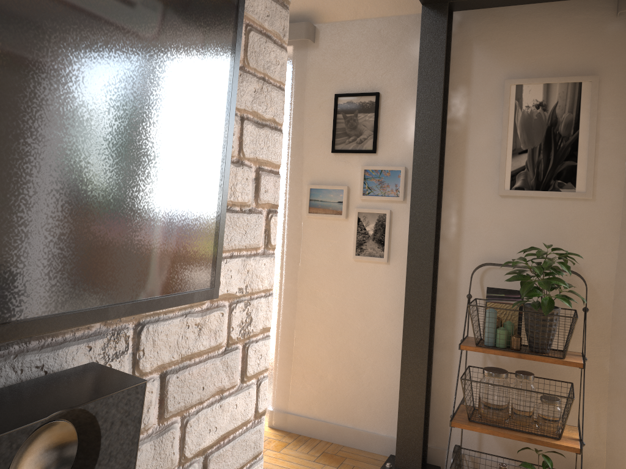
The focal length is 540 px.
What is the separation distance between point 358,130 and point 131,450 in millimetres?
2611

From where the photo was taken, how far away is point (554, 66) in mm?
2614

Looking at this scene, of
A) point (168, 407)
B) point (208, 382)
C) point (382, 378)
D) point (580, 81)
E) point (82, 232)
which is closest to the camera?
point (82, 232)

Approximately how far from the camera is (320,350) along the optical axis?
308 centimetres

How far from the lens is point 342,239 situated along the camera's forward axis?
3.04 meters

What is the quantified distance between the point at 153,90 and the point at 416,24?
8.60ft

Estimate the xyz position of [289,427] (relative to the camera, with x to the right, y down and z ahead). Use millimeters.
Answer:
(-136, 1247, 3129)

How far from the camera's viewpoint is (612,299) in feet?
8.15

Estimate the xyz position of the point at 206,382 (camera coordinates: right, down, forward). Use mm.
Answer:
(-153, 245, 776)

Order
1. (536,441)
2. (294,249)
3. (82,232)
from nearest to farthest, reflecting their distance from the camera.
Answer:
(82,232), (536,441), (294,249)

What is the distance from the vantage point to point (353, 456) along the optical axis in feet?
9.39

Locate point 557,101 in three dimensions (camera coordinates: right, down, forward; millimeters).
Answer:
(1170, -525, 2589)

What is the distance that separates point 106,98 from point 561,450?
109 inches

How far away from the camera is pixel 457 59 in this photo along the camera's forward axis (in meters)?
2.81

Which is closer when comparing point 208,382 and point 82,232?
point 82,232

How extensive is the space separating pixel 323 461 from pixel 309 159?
1634mm

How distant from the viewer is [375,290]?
295cm

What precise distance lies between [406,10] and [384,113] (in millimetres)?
560

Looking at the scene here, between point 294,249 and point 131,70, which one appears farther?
point 294,249

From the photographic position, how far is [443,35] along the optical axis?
2.67 metres

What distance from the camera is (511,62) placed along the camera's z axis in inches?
106

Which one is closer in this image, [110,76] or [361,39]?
[110,76]

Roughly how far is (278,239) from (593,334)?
1.70m
